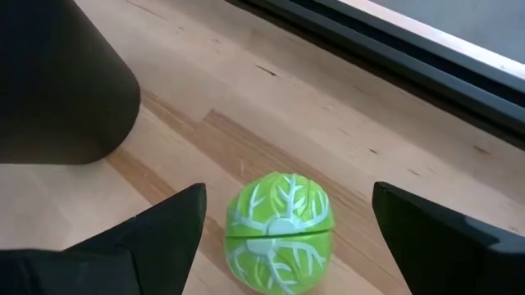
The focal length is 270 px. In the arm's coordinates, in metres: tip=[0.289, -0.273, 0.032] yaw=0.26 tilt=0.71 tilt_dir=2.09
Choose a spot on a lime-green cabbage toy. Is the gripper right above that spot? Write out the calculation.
Lime-green cabbage toy: at (279, 232)
Where the gripper would land: (293, 193)
Error right in the picture: about -0.005 m
Error up in the picture: about -0.016 m
Picture right, in the arm's axes = (cos(yaw), sin(yaw)) = (cos(0.26), sin(0.26)) = (0.966, 0.257)
Picture up, in the arm's axes = (-sin(yaw), cos(yaw)) = (-0.257, 0.966)
Move = error right * picture right + error up * picture up = -0.005 * (0.966, 0.257) + (-0.016) * (-0.257, 0.966) = (-0.001, -0.017) m
New position = tip + move = (0.289, -0.273) + (-0.001, -0.017) = (0.288, -0.290) m
Length of the move = sqrt((-0.001)^2 + (-0.017)^2) = 0.017 m
Lined up (within 0.02 m)? 0.017 < 0.02, so yes
